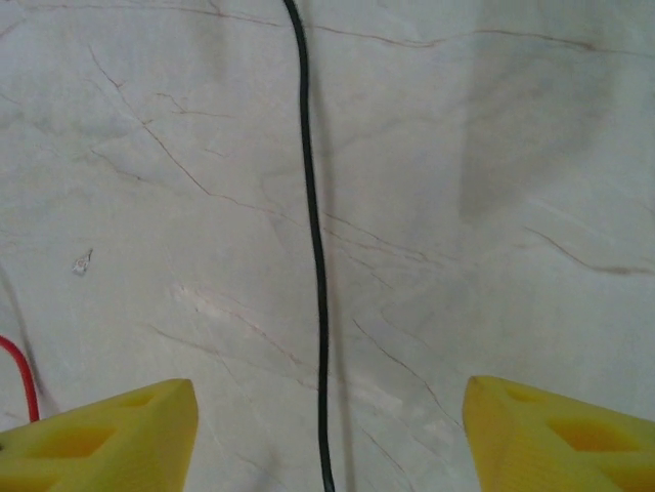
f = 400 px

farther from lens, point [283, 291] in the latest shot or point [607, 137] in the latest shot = point [283, 291] in the latest shot
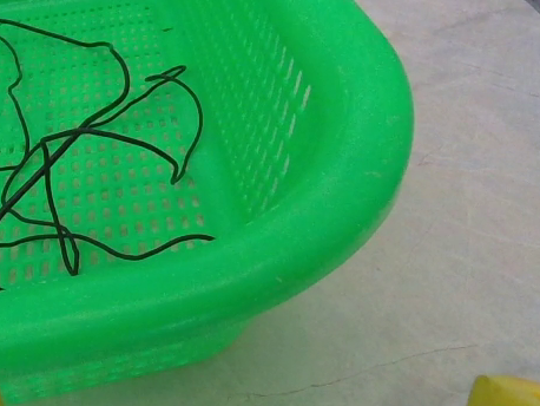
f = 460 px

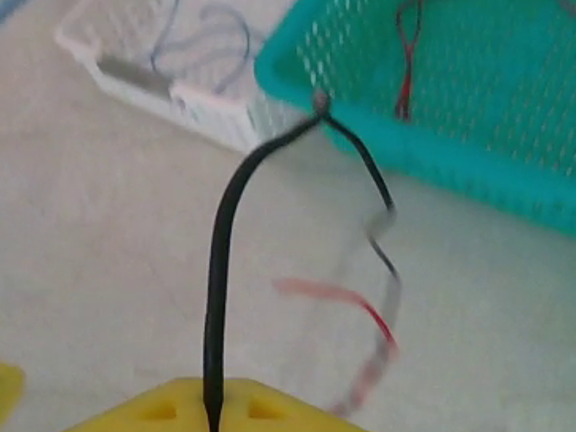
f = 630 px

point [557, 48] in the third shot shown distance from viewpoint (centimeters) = 50
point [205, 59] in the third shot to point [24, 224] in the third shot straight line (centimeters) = 22
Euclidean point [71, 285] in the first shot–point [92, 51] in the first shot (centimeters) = 8
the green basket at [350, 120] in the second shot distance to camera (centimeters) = 11
